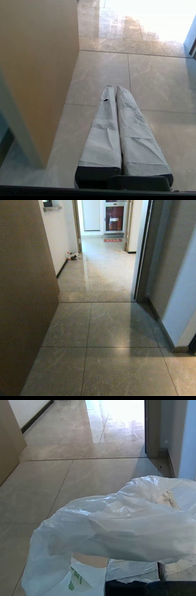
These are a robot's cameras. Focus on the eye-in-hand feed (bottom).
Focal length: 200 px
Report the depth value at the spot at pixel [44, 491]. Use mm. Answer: Roughly 1308 mm from the viewpoint.
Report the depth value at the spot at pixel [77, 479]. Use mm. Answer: Roughly 1344 mm from the viewpoint.
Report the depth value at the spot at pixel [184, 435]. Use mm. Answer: Roughly 868 mm from the viewpoint.
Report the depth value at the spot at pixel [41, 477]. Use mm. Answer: Roughly 1429 mm from the viewpoint.
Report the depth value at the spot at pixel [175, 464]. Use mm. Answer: Roughly 1090 mm from the viewpoint.
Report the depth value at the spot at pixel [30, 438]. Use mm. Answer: Roughly 1933 mm from the viewpoint.
